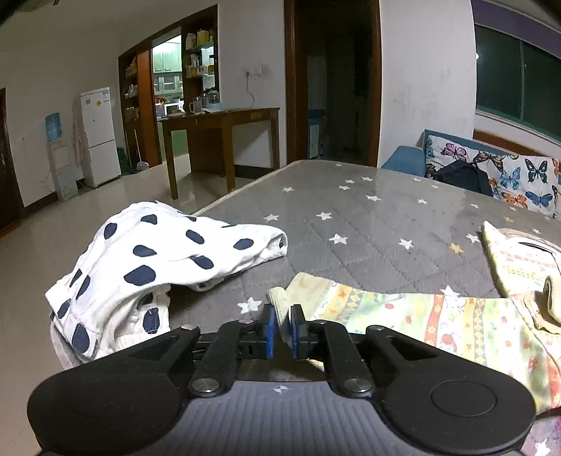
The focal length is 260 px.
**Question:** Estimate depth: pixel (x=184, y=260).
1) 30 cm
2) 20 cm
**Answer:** 2

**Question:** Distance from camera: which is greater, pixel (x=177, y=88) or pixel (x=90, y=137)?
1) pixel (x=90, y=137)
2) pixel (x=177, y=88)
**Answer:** 2

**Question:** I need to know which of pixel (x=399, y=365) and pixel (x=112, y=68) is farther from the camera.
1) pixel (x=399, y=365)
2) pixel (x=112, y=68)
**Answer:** 2

